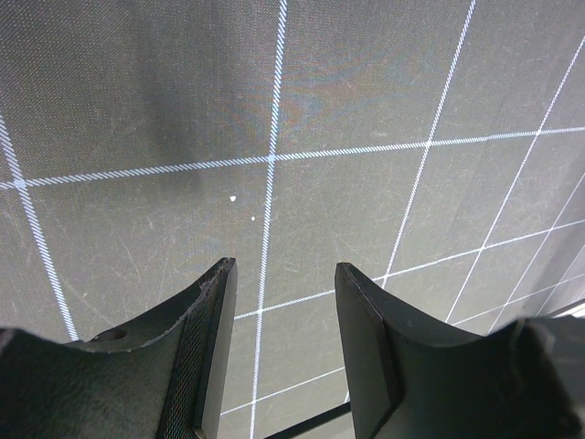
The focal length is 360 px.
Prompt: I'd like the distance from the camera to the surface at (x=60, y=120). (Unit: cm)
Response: about 13.1 centimetres

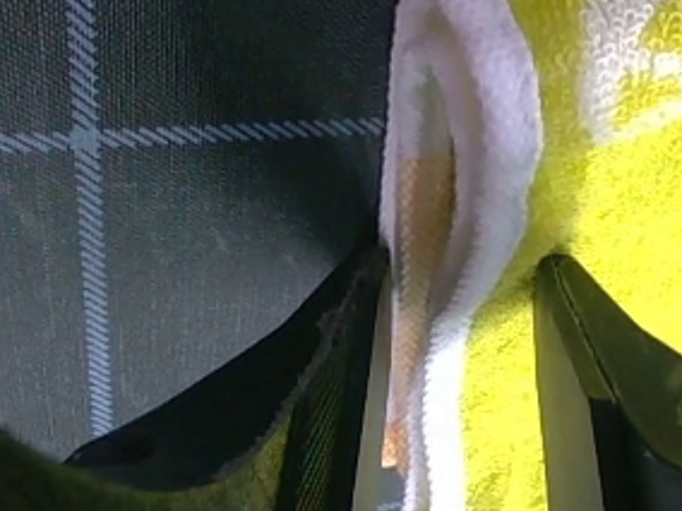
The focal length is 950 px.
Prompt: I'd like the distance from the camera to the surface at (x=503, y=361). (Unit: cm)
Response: about 15.0 centimetres

